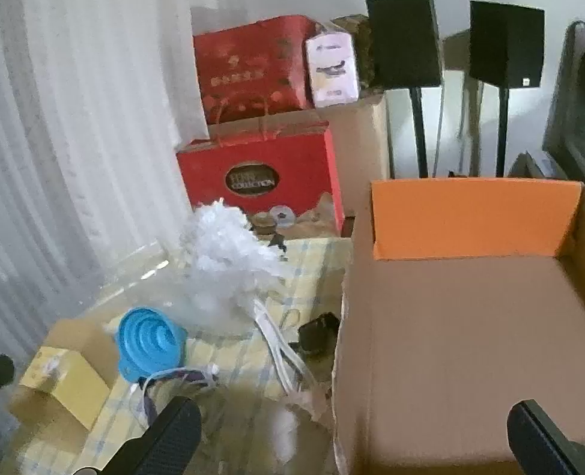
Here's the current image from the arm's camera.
[request] Is it the case that point (417,437) is closer to the camera than point (78,347)?
[reply] Yes.
[request] Is the gap between the camera and point (83,59) smaller than 100 centimeters?
[reply] Yes.
[request] distance point (83,59) and point (78,347)
Give it in centimeters. A rough figure will do.
[reply] 41 centimeters.
[request] Tell me the distance between the camera and point (243,326). Give it in centimeters. A rough figure will do.
[reply] 35 centimeters.
[request] Compute the depth of point (451,354) in camera coordinates. Give it in centimeters. A rough figure will do.
[reply] 27 centimeters.
